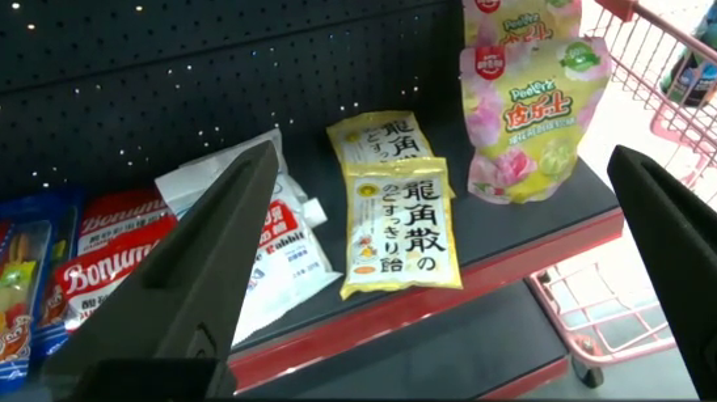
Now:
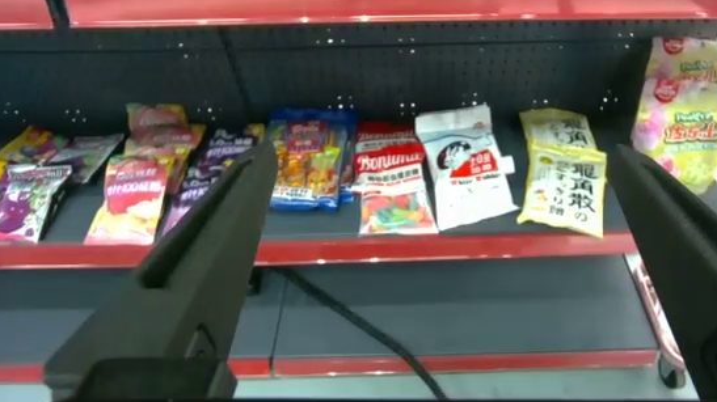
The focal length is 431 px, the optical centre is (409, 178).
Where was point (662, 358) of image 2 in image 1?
[574, 361]
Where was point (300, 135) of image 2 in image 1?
out of view
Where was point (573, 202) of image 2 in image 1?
[412, 244]
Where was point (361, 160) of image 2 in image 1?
[69, 274]
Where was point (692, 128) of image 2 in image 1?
[536, 105]
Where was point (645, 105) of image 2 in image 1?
[469, 88]
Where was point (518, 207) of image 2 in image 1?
[339, 274]
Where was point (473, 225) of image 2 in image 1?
[277, 324]
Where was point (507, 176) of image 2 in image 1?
[315, 230]
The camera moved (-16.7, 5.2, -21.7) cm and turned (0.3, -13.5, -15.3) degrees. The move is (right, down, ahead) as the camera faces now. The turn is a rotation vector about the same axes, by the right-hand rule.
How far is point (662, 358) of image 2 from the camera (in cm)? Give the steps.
In image 1: (574, 361)
Lens distortion: small
Without the rotation = (574, 361) rotated by (-0.3, 13.5, 15.3) degrees = (639, 441)
Parallax in y = 441 - 358 = 83 px
Pixels from centre = 441 - 178 = 263 px
Depth = (focal length * move down - pixels from centre * move ahead) / parallax = (431 * 5.2 - 263 * (-21.7)) / 83 = (2241.2 - (-5707.1)) / 83 = 7948.3 / 83 = 95.8 cm
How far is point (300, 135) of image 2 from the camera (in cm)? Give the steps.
In image 1: out of view, so can't triangulate
Depth by eye ≈ 77.4 cm
